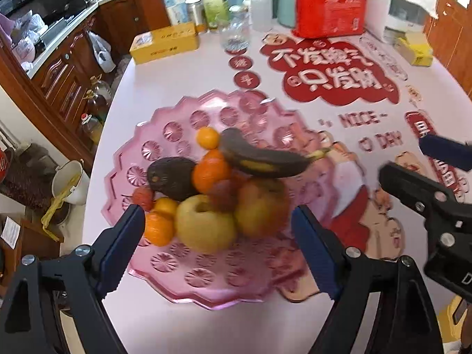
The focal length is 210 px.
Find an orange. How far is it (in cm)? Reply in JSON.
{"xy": [208, 137], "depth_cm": 28.7}
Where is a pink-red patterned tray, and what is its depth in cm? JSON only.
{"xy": [246, 271], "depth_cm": 19.3}
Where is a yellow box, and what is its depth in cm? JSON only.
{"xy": [161, 43], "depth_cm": 49.1}
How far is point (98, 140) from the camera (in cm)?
133.2
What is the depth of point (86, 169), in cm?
119.0
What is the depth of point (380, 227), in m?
0.222
